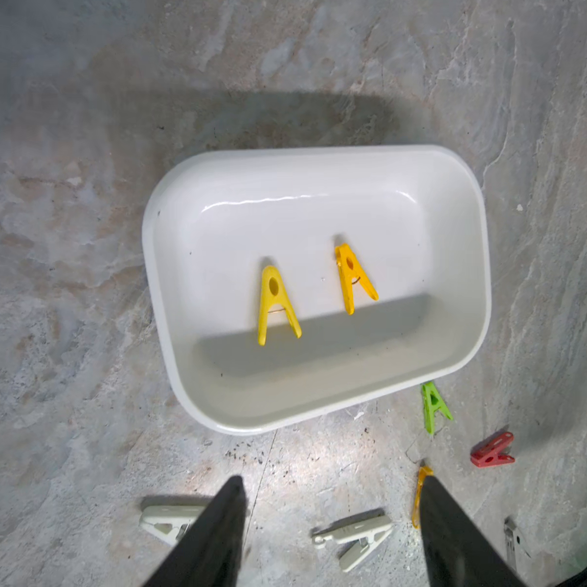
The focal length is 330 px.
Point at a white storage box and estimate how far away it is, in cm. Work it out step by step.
Position in the image: (322, 166)
Edge pixels: (152, 303), (489, 260)
Apparent size = sqrt((489 - 152)^2 + (303 - 260)^2) = 340 px
Physical size ≈ 24.8 cm
Distance = focal length * physical size / apparent size = 330 * 24.8 / 340 = 24.1 cm
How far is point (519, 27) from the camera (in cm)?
34.8
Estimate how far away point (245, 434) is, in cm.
20.8
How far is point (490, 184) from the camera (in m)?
0.346
